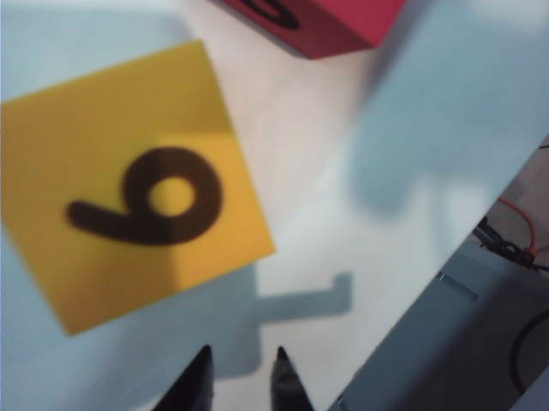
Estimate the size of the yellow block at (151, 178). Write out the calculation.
True size ≈ 5.0 cm
Endpoints: (8, 229), (239, 148)
Size in the image = √((239 − 8)² + (229 − 148)²) = 245 px
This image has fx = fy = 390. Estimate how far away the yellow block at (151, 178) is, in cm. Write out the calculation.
Depth = focal length × true size ÷ size in the image = 390 × 5.0 ÷ 245 = 8.0 cm
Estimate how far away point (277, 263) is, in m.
0.151
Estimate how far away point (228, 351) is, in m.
0.158
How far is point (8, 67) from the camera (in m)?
0.115
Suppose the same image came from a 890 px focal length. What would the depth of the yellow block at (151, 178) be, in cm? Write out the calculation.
Depth = focal length × true size ÷ size in the image = 890 × 5.0 ÷ 245 = 18.2 cm
